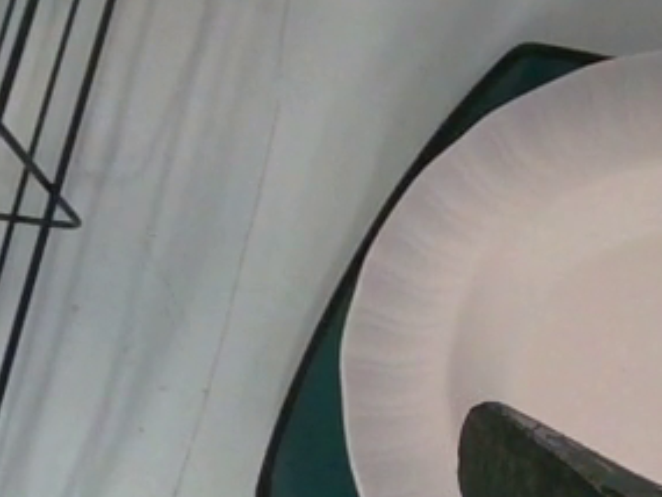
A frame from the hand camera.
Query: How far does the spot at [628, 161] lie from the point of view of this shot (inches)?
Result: about 11.5 in
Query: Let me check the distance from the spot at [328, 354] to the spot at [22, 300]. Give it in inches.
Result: about 4.5 in
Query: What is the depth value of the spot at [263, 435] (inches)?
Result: about 12.5 in
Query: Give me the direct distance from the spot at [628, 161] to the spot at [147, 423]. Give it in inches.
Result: about 6.5 in
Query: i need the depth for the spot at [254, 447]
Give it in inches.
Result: about 12.5 in
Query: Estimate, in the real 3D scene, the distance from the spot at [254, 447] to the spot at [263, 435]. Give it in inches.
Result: about 0.2 in
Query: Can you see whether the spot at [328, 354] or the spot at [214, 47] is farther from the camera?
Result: the spot at [214, 47]
